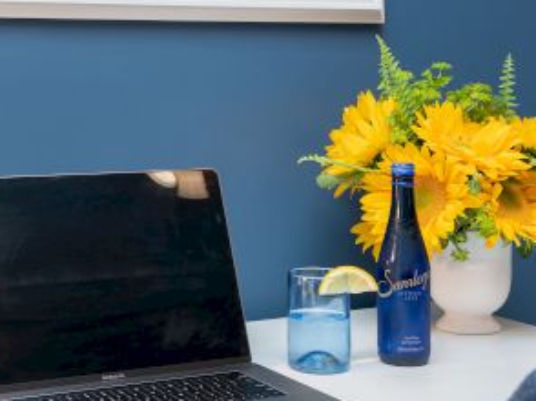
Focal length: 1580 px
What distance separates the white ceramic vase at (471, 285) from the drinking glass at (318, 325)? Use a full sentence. Measured in 3D, the distance from the white ceramic vase at (471, 285) to the drinking glass at (318, 325) is 0.22m.
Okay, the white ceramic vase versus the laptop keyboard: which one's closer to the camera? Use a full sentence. Of the white ceramic vase and the laptop keyboard, the lower depth value goes to the laptop keyboard.
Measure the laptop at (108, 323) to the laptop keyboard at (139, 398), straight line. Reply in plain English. Straight-line distance, the laptop at (108, 323) to the laptop keyboard at (139, 398): 0.12m.
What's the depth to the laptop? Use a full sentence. Measured from the camera, the laptop is 1.63m away.
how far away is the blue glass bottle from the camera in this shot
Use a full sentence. From the lens, the blue glass bottle is about 1.67m away.
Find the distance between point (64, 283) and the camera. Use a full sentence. The distance between the camera and point (64, 283) comes out to 1.62m.
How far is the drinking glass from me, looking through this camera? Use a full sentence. In this image, the depth of the drinking glass is roughly 1.66m.
